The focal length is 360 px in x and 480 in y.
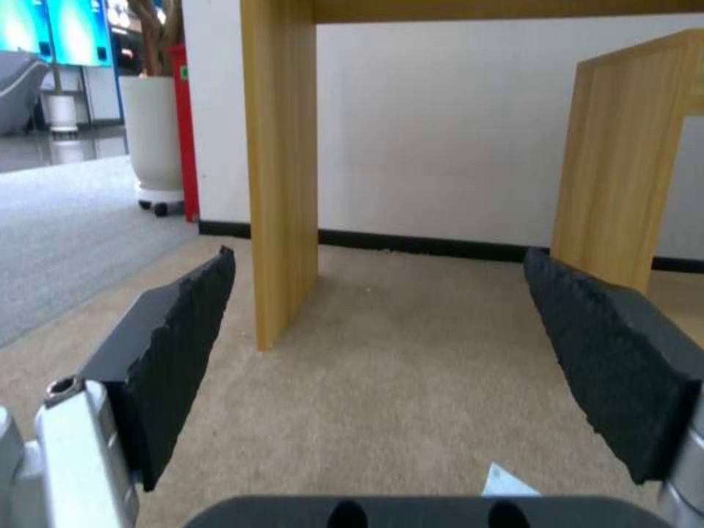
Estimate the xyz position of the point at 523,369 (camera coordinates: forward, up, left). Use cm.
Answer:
(74.4, -16.4, -35.8)

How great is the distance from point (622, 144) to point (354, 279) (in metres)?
0.717

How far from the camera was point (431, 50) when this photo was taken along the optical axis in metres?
1.203

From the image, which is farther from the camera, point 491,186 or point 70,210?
point 70,210

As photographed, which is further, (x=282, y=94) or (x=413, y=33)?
(x=413, y=33)

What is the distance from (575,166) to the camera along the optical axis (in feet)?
2.696

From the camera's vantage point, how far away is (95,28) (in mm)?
6499

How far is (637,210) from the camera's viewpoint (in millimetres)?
604

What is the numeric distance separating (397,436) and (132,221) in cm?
160.5

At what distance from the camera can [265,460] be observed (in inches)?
21.85

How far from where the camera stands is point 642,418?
0.080 meters

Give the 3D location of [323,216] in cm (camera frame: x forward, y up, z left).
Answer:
(138.8, 14.1, 11.1)

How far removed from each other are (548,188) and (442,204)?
0.351 meters

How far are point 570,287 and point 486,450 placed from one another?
53.6 centimetres

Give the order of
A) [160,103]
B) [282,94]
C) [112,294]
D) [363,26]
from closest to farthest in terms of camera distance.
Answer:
[282,94] < [112,294] < [363,26] < [160,103]

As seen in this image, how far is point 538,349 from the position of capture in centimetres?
80.6

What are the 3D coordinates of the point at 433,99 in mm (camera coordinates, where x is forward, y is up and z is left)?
(1231, 429, -283)

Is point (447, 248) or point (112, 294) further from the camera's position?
point (447, 248)

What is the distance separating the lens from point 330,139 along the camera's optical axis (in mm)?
1327

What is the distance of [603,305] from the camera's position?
3.56 inches

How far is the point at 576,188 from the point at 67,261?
62.21 inches

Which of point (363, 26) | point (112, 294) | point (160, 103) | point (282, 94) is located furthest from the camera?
point (160, 103)

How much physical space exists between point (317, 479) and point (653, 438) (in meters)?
0.509
